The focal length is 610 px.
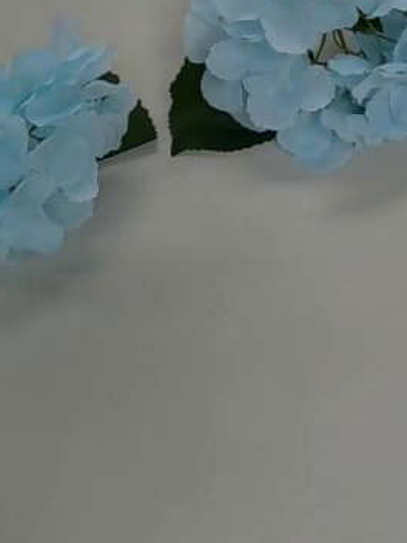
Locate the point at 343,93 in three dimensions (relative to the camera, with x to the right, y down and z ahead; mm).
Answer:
(77, -99, 328)

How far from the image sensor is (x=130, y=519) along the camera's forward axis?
0.327 m

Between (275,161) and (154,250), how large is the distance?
3.61 inches

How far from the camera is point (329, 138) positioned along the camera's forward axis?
328mm

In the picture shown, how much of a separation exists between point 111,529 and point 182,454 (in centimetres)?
5.3

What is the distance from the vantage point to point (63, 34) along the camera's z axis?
0.905ft

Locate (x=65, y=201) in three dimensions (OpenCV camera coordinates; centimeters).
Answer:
(-7.1, -3.6, 31.1)

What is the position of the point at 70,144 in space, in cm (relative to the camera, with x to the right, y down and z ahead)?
(-6.5, -6.2, 29.1)

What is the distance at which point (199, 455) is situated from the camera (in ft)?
1.090

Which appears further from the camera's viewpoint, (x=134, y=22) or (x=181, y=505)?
(x=134, y=22)

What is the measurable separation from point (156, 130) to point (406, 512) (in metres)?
0.259

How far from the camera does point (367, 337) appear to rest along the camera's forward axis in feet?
1.116

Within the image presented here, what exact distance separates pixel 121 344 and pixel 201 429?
6.5 cm

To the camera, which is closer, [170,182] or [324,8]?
[324,8]

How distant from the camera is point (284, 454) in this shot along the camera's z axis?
329 mm

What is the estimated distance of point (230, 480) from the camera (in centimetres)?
32.8

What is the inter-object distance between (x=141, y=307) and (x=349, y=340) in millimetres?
119

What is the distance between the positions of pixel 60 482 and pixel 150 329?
0.094 m

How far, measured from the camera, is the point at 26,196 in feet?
0.970

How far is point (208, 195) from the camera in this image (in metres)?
0.367

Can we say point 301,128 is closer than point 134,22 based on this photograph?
Yes
